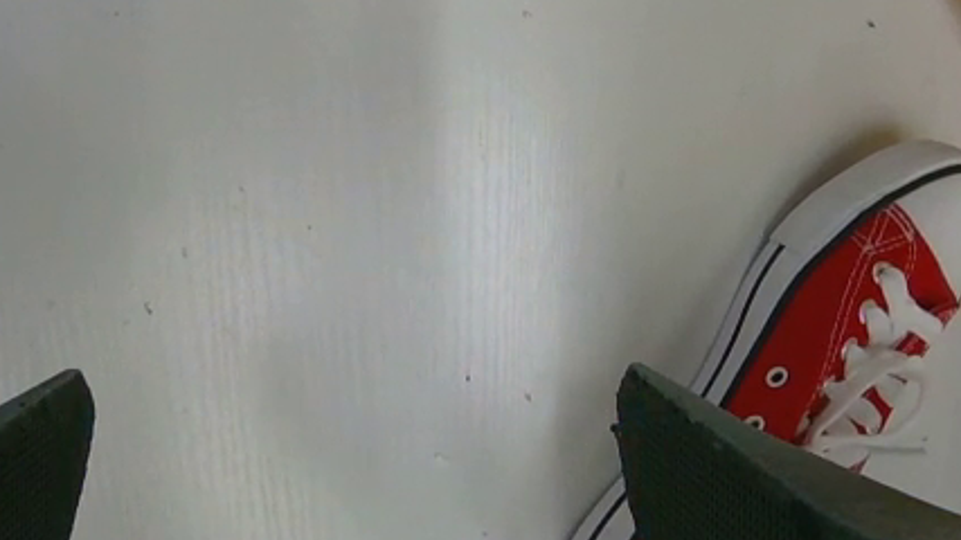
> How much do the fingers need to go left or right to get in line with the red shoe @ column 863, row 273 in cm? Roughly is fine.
right: 19 cm
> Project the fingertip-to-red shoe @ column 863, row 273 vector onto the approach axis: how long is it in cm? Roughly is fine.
13 cm
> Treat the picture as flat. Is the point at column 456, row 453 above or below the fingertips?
below
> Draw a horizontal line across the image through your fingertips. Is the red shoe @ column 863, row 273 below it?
no
